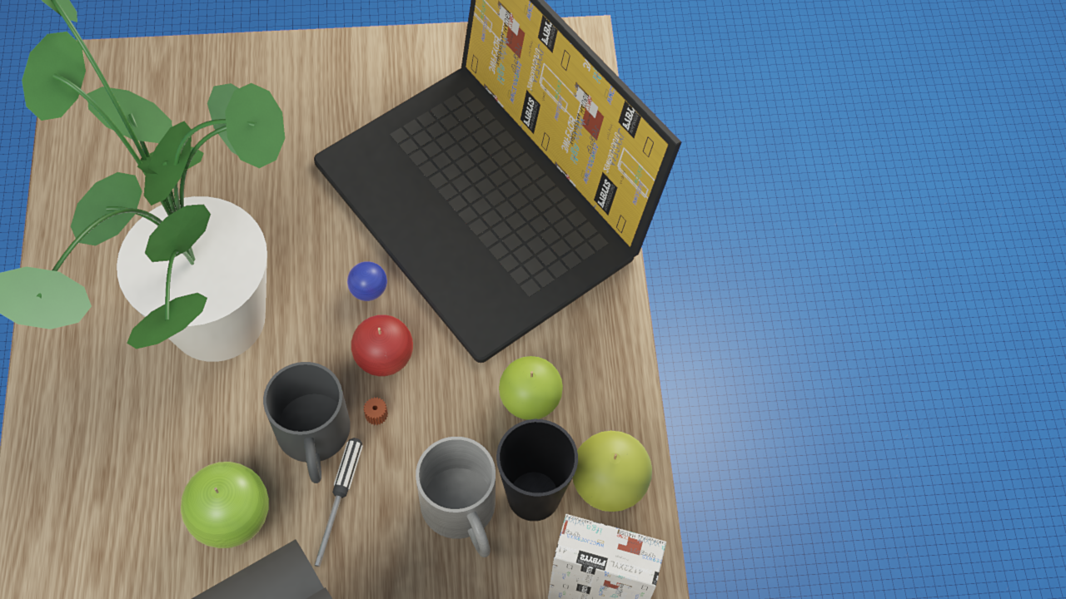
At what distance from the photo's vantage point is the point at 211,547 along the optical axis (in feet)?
4.214

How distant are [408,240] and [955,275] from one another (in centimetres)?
119.5

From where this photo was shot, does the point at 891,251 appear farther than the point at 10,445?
Yes

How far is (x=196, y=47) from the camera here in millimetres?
1561

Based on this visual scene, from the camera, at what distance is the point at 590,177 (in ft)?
4.684

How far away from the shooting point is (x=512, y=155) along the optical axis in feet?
4.883

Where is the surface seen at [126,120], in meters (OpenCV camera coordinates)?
(-0.347, -0.153, 1.109)

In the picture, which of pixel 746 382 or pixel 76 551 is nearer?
pixel 76 551

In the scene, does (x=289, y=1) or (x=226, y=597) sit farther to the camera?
(x=289, y=1)

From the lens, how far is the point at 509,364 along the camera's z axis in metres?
1.337

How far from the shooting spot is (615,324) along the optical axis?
1408mm

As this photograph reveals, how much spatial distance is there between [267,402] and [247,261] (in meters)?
0.140

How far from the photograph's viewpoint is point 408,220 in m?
1.446

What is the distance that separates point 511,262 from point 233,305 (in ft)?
1.040

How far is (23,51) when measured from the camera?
2.416 metres

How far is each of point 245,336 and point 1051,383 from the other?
4.678ft

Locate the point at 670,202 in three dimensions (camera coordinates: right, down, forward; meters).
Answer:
(0.244, -0.172, 2.306)
